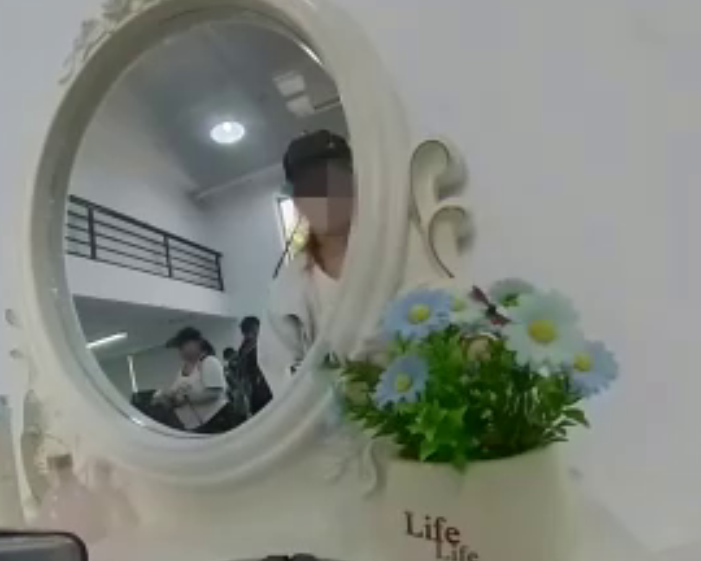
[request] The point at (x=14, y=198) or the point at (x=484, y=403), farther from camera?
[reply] point at (x=14, y=198)
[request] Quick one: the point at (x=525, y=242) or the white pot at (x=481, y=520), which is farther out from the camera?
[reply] point at (x=525, y=242)
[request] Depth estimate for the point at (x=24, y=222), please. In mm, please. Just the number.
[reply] 473
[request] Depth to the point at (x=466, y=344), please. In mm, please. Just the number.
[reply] 206
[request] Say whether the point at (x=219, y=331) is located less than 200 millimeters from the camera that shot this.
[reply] no
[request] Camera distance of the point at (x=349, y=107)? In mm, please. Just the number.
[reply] 370
